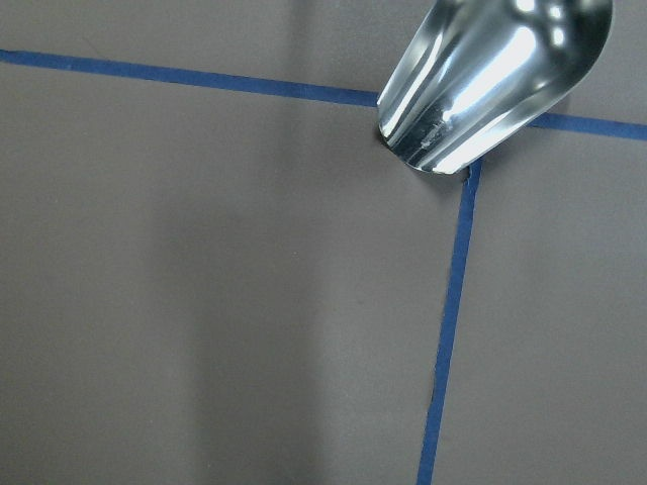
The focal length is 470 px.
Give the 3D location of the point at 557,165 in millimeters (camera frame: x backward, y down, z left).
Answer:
(-311, -51, -155)

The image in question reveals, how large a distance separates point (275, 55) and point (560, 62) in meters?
0.180

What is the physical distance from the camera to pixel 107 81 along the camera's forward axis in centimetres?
32.8

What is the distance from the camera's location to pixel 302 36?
317 millimetres

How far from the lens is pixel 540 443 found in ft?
1.069

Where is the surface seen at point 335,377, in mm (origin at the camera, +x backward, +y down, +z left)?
(-332, 97, -7)

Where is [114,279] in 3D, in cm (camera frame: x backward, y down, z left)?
(-33.8, 2.8, 15.2)

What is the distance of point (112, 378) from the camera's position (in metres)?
0.344

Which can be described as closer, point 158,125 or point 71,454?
point 158,125

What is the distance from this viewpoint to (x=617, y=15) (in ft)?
0.992

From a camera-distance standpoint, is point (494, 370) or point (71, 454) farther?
point (71, 454)

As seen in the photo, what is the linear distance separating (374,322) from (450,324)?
0.052 m

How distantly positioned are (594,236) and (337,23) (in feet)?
0.737

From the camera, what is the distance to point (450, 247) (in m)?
0.320

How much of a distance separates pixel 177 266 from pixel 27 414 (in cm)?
16.5

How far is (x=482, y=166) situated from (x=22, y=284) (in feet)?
1.116

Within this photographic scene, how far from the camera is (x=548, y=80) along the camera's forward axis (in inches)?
11.02

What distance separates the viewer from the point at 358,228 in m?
0.324

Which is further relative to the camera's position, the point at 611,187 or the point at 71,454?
the point at 71,454

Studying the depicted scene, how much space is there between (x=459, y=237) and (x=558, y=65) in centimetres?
12.0

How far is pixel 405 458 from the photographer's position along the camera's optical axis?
13.11 inches
